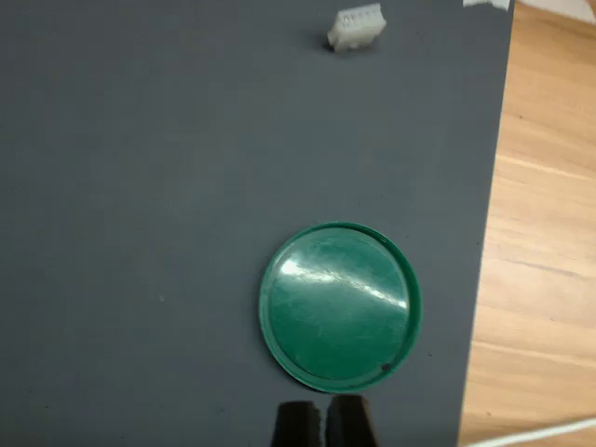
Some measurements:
Set the gripper width for the green lid near (339, 304): how wide is it? Give it in millimetres.
=> 87 millimeters
Estimate the true distance between the green lid near (339, 304) and the white terminal near (357, 27). Give it in millimetres.
=> 148 millimeters
